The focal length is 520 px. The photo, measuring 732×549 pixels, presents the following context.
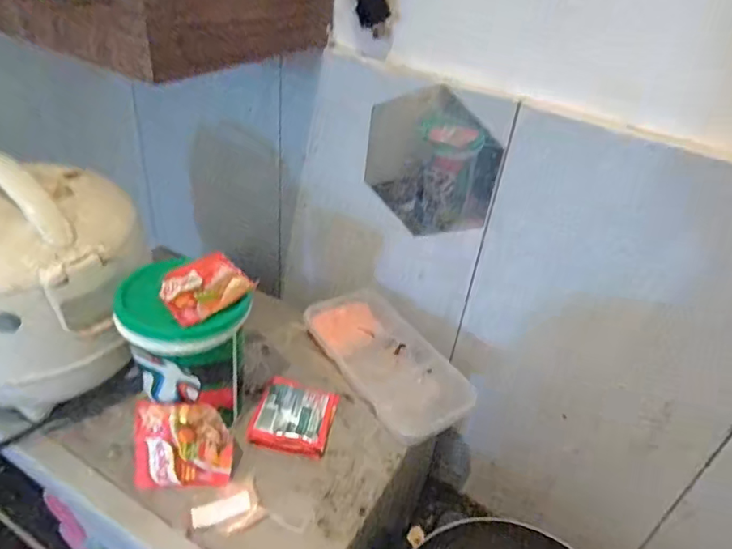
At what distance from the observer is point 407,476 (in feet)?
2.091

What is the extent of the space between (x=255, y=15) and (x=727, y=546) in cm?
71.9

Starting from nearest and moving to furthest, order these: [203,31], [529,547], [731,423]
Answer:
[203,31] < [731,423] < [529,547]

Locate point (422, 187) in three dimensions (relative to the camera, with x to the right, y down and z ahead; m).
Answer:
(0.091, -0.142, 0.847)

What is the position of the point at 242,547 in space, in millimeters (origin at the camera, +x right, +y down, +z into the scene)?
(-103, 228, 437)

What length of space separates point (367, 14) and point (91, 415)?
489 millimetres

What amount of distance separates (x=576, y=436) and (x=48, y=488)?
57.4 cm

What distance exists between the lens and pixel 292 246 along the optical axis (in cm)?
78.1

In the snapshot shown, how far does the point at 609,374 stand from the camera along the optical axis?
58.3 cm

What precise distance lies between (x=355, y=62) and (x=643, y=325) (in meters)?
0.421

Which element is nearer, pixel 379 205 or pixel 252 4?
pixel 252 4

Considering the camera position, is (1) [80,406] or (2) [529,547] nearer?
(1) [80,406]

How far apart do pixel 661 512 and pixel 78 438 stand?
2.111 ft

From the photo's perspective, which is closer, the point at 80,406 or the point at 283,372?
the point at 80,406

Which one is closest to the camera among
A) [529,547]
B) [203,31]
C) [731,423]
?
[203,31]

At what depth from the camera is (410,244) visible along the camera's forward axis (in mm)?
645

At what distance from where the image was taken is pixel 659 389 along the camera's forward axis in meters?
0.553

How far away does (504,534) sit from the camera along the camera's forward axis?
58.3 cm

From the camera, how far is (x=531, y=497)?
706 millimetres

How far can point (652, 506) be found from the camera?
61.3 cm

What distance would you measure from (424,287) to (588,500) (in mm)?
342

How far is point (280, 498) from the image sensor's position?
18.63 inches

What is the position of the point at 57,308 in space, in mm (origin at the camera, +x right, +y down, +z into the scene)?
(-258, 29, 436)
